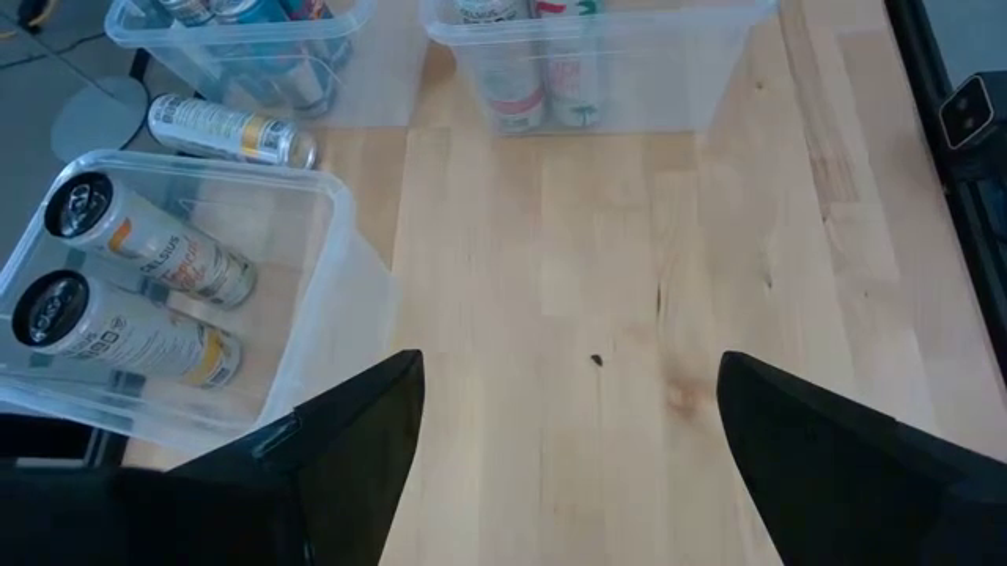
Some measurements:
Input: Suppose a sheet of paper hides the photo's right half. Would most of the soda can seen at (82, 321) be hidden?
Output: no
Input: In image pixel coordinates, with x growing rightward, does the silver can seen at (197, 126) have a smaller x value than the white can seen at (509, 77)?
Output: yes
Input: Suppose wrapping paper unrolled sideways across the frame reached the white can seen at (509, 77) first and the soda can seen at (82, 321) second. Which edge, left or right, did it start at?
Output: right
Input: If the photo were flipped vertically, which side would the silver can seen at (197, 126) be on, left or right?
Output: left
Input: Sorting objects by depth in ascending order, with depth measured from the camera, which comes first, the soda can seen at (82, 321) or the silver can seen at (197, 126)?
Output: the soda can
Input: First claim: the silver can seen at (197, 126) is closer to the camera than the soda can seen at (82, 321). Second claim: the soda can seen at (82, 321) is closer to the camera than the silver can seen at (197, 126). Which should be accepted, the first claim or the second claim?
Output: the second claim
